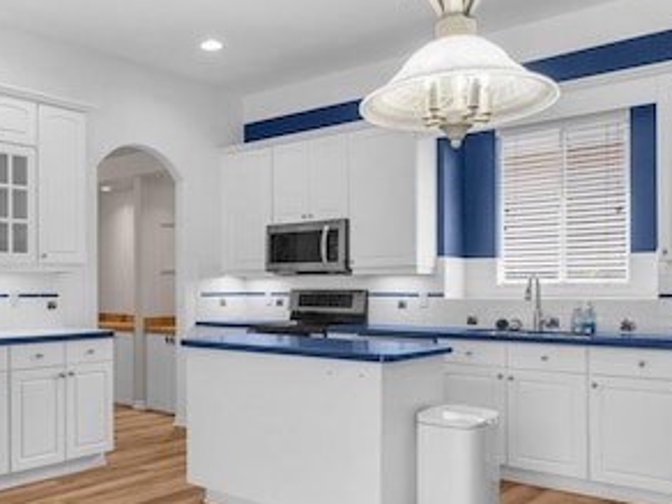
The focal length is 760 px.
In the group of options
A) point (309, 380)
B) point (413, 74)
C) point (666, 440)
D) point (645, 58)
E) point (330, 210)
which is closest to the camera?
point (413, 74)

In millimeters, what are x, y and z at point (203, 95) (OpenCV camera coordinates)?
(-1178, -1369, 6645)

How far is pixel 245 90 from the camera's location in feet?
22.8

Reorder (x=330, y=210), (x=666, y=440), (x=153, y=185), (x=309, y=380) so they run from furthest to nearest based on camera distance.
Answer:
(x=153, y=185), (x=330, y=210), (x=666, y=440), (x=309, y=380)

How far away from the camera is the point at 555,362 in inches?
182

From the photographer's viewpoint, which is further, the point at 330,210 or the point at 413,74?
the point at 330,210

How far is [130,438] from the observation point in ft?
18.8

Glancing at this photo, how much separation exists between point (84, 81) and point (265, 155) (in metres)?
1.63

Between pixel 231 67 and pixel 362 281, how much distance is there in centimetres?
204

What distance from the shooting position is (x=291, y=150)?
627cm

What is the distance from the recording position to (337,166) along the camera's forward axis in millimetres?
6002

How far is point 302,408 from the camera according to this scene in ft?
11.9

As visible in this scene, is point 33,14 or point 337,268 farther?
point 337,268

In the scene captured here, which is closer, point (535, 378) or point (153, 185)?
point (535, 378)

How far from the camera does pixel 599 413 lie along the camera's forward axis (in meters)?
4.45

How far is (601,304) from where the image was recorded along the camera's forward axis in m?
5.05

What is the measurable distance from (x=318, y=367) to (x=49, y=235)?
234 cm

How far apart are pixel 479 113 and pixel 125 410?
5436 mm

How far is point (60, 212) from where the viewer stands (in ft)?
16.2

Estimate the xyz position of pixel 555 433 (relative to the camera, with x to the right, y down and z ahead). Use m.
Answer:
(1.26, 1.07, 4.59)

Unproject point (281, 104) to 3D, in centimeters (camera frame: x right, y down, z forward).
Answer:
(-51, -131, 687)

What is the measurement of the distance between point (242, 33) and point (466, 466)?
11.4 feet

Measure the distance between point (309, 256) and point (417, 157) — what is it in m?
1.15
